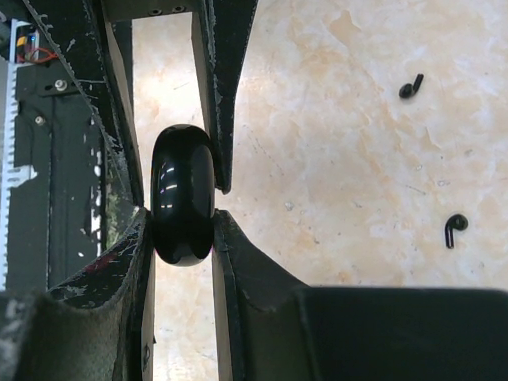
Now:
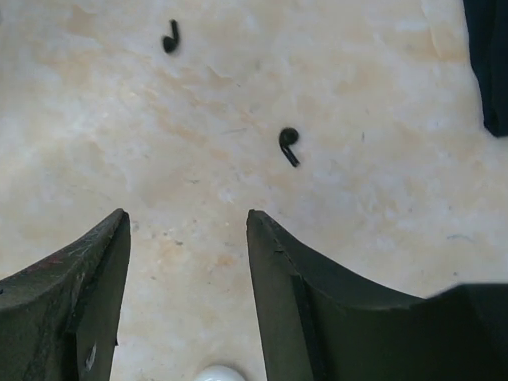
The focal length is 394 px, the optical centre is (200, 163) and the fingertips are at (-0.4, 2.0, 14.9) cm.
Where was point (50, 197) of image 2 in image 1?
[237, 142]
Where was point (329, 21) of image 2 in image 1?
out of view
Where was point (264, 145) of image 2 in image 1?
[432, 215]
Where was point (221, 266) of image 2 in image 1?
[337, 279]
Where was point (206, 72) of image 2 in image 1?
[421, 131]
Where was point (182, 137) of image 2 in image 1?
[370, 167]
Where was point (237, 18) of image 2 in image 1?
[475, 105]
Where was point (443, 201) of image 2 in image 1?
out of view
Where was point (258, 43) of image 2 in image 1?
[480, 136]
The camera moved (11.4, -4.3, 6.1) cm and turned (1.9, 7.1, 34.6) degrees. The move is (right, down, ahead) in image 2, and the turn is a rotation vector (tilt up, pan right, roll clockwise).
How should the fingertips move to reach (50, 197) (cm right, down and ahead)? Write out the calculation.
In image 1: (237, 142)
Lens distortion: small
With the camera's turn undone = (237, 142) rotated by (-1.9, -7.1, -34.6) degrees = (176, 151)
Parallax in x = 176 - 50 = 126 px
Pixels from centre = 176 - 200 = -24 px
Depth = (focal length * move right - pixels from centre * move ahead) / parallax = (394 * 11.4 - (-24) * 6.1) / 126 = (4491.6 - (-146.4)) / 126 = 4638 / 126 = 36.8 cm
Right of the camera ~ -14.2 cm
Down from the camera ~ 3.2 cm
From the fingertips = (right, down, depth) - fingertips = (-14.2, 3.2, 36.8) - (-0.4, 2.0, 14.9) = (-13.8, 1.2, 21.9) cm
If I closed now, would that point be between the fingertips? no
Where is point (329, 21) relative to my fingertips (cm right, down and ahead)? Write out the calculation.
In image 1: out of view, so can't triangulate
Depth by eye ~ 33.2 cm
Right of the camera ~ 11.0 cm
Down from the camera ~ -12.1 cm
From the fingertips = (right, down, depth) - fingertips = (11.0, -12.1, 33.2) - (-0.4, 2.0, 14.9) = (11.4, -14.1, 18.3) cm
If I closed now, would that point be between the fingertips? no
